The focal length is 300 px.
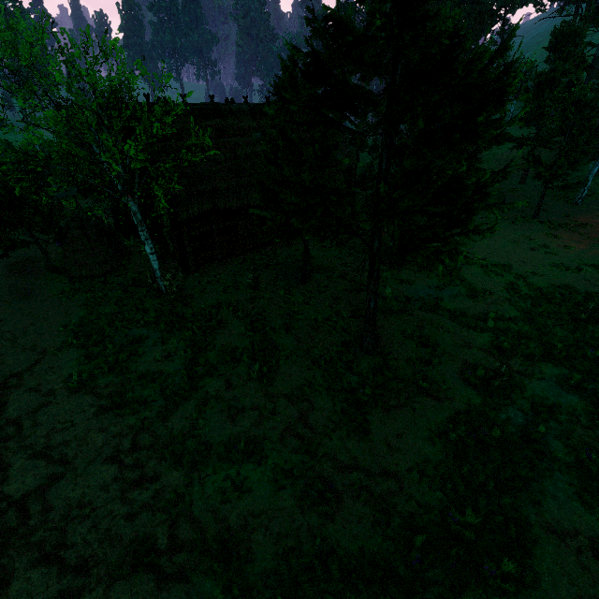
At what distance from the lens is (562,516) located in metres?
6.23

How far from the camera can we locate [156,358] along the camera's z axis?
36.6ft

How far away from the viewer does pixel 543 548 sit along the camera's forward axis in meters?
5.79

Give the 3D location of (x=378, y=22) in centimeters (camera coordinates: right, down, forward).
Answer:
(120, -418, 453)

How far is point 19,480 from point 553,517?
495 inches

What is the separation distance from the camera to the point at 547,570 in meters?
5.53

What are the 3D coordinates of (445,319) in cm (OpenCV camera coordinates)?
(601, 83, 1238)

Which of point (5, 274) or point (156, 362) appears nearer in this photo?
point (156, 362)

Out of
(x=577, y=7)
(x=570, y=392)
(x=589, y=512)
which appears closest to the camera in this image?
(x=589, y=512)

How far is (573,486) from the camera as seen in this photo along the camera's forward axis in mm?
6652

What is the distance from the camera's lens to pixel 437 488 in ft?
22.1

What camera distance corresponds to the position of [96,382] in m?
10.3

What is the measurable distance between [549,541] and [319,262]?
14450mm

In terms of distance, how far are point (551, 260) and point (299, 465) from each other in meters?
19.5

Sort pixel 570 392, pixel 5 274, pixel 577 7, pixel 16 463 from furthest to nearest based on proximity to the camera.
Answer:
pixel 577 7 → pixel 5 274 → pixel 570 392 → pixel 16 463

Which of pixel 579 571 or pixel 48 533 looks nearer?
pixel 579 571

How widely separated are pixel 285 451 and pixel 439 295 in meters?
10.8

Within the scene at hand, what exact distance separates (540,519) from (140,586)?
26.5 ft

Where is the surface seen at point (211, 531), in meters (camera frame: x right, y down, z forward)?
(-1.90, 4.99, 6.45)

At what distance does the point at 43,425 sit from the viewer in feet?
29.6

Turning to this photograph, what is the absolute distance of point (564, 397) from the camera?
8.59m

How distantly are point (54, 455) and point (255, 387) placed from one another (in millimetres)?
5701

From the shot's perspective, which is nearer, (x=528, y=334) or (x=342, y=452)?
(x=342, y=452)
